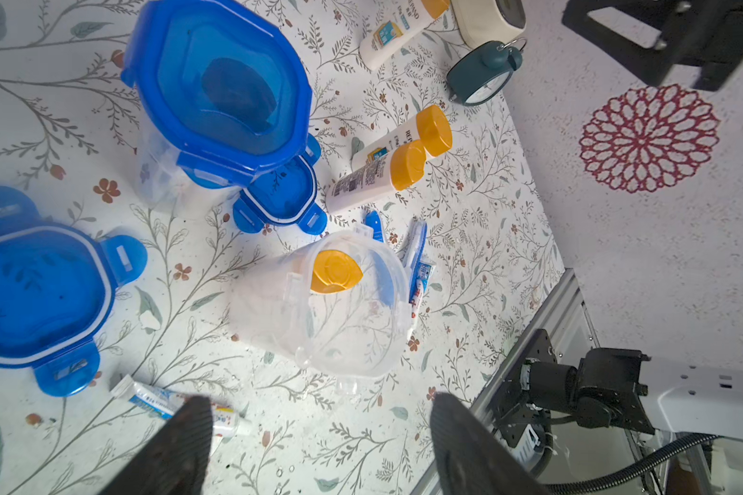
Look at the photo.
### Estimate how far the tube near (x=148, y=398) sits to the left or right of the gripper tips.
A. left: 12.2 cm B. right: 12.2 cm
A.

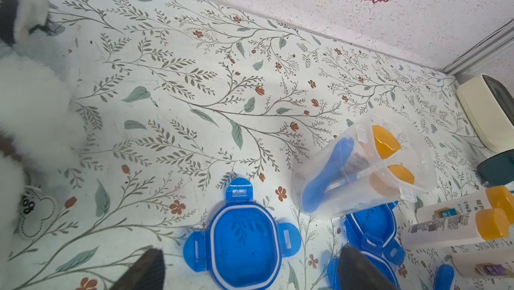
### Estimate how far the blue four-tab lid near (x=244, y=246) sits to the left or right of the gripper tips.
Left: 1.3 cm.

